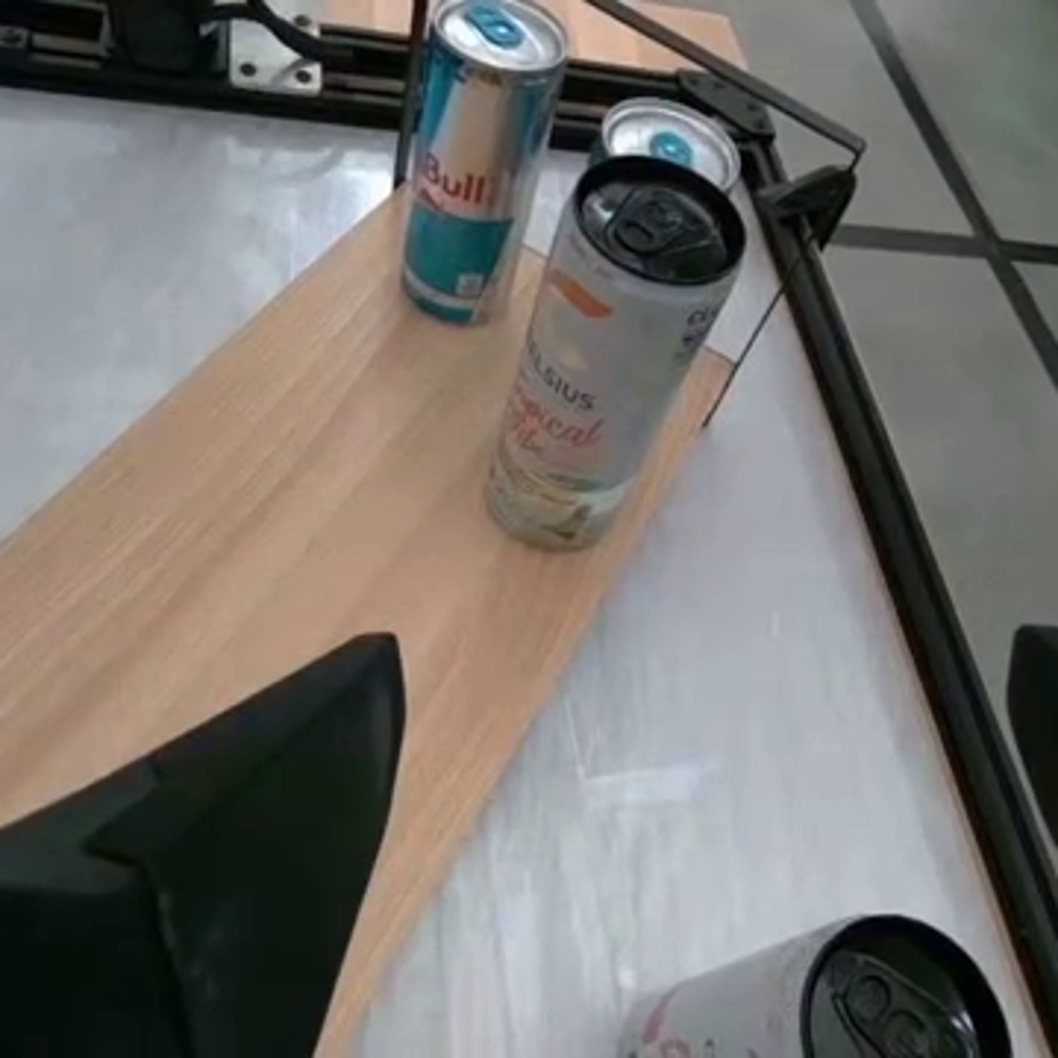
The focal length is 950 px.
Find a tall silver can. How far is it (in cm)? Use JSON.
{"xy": [648, 245], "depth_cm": 28.3}
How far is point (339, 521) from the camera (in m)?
0.368
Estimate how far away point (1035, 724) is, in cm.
9.9
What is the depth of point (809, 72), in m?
2.640
